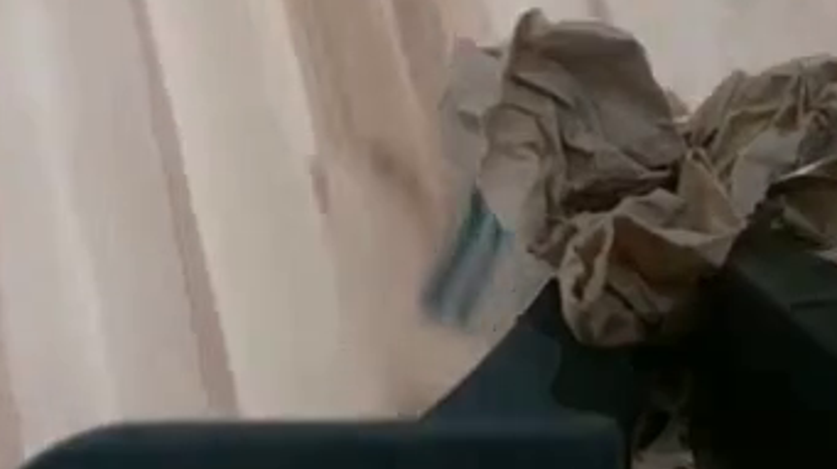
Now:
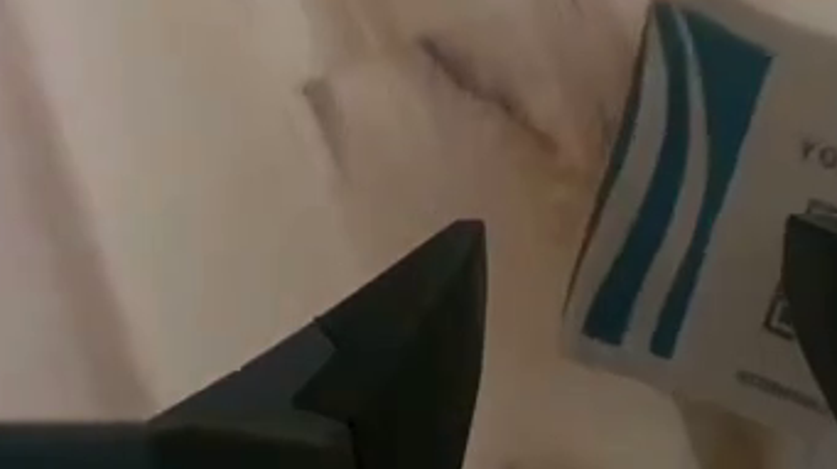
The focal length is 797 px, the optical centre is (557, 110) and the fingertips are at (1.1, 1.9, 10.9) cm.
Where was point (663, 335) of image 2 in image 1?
[464, 308]
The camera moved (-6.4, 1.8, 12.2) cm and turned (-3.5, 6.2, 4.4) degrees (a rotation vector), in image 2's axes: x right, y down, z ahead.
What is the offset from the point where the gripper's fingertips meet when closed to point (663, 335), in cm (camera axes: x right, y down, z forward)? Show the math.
Match in image 1: (464, 308)
Lens distortion: small
With the camera's turn undone = (464, 308) rotated by (3.5, -6.2, -4.4) degrees = (391, 270)
Disparity in x = 391 - 663 = -272 px
Pixels from centre = 391 - 557 = -166 px
Depth = (focal length × move right - pixels from centre × move ahead) / disparity = (797 × (-6.4) - (-166) × 12.2) / (-272) = (-5100.8 - (-2025.2)) / (-272) = -3075.6 / (-272) = 11.3 cm
Right of the camera = (x - centre x) × depth / focal length = (663 - 557) × 11.3 / 797 = 1.5 cm
Down from the camera = (y - centre y) × depth / focal length = (335 - 110) × 11.3 / 797 = 3.2 cm
Offset = (right, down, depth) - fingertips = (1.5, 3.2, 11.3) - (1.1, 1.9, 10.9) = (0.4, 1.3, 0.4) cm
Between the fingers? maybe
